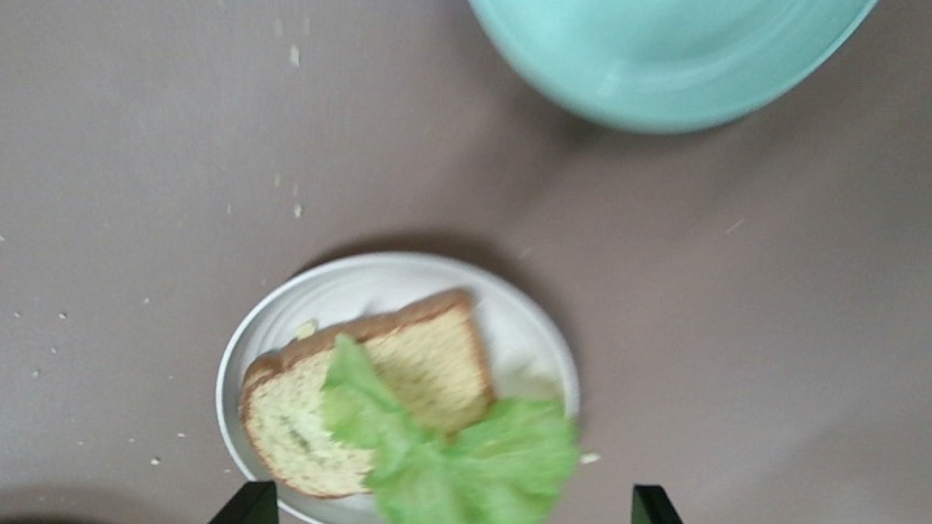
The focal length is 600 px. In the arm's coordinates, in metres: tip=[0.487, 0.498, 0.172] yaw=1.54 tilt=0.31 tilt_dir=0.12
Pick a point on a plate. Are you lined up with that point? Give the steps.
Plate: at (251, 356)
Where the gripper would land: (460, 267)
Offset right in the picture ~ -0.117 m
Offset up in the picture ~ -0.051 m
Picture right, in the arm's axes = (cos(yaw), sin(yaw)) = (cos(1.54), sin(1.54)) = (0.031, 1.000)
Picture up, in the arm's axes = (-sin(yaw), cos(yaw)) = (-1.000, 0.031)
Move = offset right * picture right + offset up * picture up = -0.117 * (0.031, 1.000) + (-0.051) * (-1.000, 0.031) = (0.047, -0.119) m
New position = tip + move = (0.487, 0.498) + (0.047, -0.119) = (0.534, 0.379) m
Distance to move = sqrt(0.047**2 + (-0.119)**2) = 0.128 m
Lined up (within 0.02 m)? 0.128 >= 0.02, so no
